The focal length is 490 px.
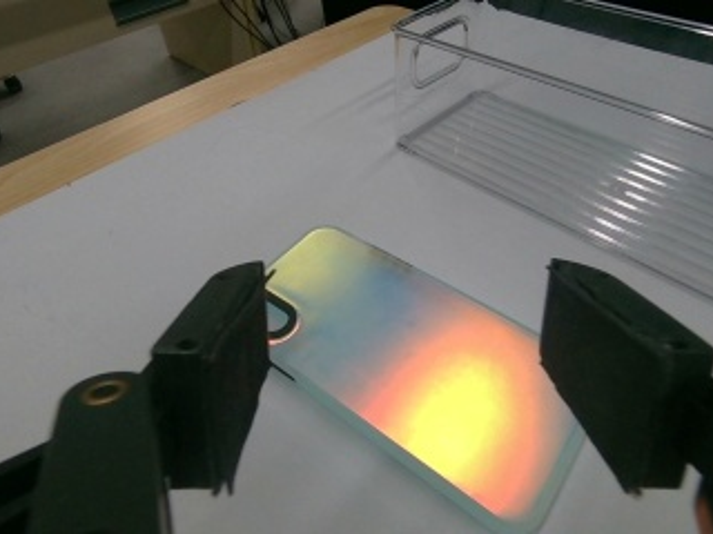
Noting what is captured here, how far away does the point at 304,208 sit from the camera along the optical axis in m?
0.271

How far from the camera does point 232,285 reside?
0.294 ft

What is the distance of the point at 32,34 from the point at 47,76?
86.4 cm

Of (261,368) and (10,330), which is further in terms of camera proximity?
(10,330)

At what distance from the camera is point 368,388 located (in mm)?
193

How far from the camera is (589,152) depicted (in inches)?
11.57

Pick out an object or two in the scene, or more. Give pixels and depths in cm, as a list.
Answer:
- case (417, 377): 19.5 cm

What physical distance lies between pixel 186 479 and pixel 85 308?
18.7 cm

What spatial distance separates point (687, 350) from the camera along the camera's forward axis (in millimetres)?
68

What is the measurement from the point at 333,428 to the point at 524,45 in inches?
10.27

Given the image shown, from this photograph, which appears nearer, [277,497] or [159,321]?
[277,497]

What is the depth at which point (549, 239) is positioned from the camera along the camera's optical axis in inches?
9.65

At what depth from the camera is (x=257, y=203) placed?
276 mm

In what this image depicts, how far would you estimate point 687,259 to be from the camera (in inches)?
9.07

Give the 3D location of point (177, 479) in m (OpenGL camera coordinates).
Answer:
(-0.027, -0.032, -0.073)

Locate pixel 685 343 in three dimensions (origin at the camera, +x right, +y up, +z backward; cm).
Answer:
(4.8, -1.1, -7.0)

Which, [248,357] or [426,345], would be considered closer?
[248,357]
